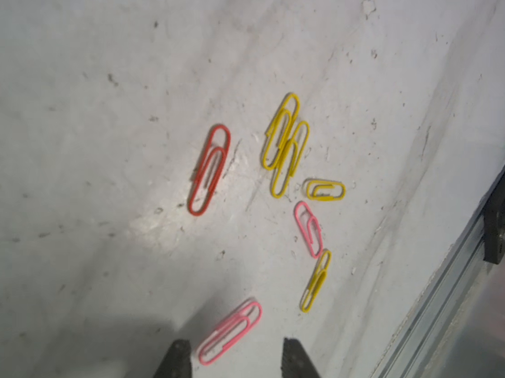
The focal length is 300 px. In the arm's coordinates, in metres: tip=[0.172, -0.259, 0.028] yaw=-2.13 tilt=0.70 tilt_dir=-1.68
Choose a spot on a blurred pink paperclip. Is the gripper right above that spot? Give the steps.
Blurred pink paperclip: pixel (229, 332)
Spot straight below the gripper: (207, 330)
Gap right in the picture ≈ 0.009 m
Gap up in the picture ≈ -0.005 m
Picture right, in the arm's axes = (cos(yaw), sin(yaw)) = (cos(-2.13), sin(-2.13)) = (-0.531, -0.848)
Picture up, in the arm's axes = (-sin(yaw), cos(yaw)) = (0.848, -0.531)
Move = gap right * picture right + gap up * picture up = 0.009 * (-0.531, -0.848) + (-0.005) * (0.848, -0.531) = (-0.009, -0.005) m
New position = tip + move = (0.172, -0.259) + (-0.009, -0.005) = (0.163, -0.264) m
Length of the move = sqrt((-0.009)^2 + (-0.005)^2) = 0.010 m
Lined up (within 0.02 m)? 0.010 < 0.02, so yes
